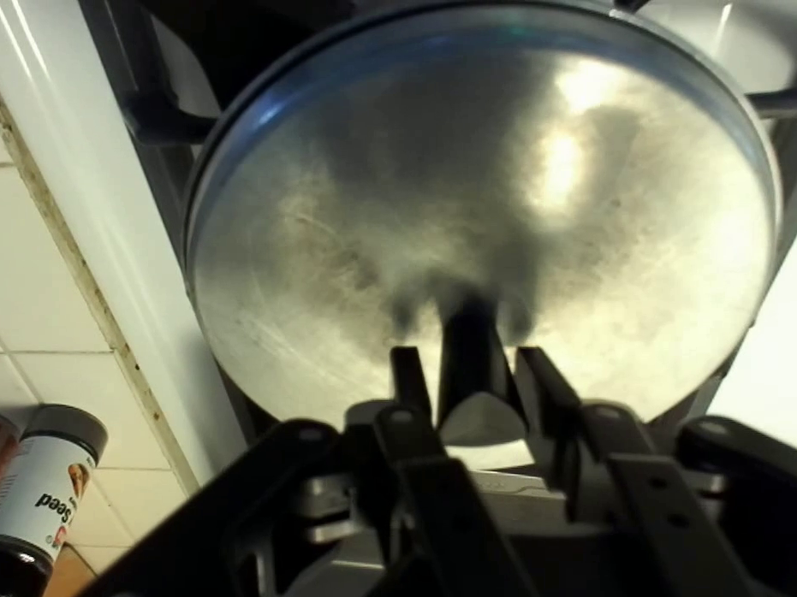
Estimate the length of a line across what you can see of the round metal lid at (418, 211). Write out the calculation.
Physical span ≈ 13.9 cm
Opposite edges: (187, 215), (780, 205)
Span in pixels = √((780 - 187)² + (215 - 205)²) = 593 px
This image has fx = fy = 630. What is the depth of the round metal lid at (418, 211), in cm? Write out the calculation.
Distance from the camera = focal length × physical span / span in pixels = 630 × 13.9 / 593 = 14.8 cm
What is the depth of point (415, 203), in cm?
14.2
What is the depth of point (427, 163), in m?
0.136
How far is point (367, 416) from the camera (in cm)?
14.1
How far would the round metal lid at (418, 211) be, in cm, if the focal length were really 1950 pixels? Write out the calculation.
Distance from the camera = focal length × physical span / span in pixels = 1950 × 13.9 / 593 = 45.7 cm
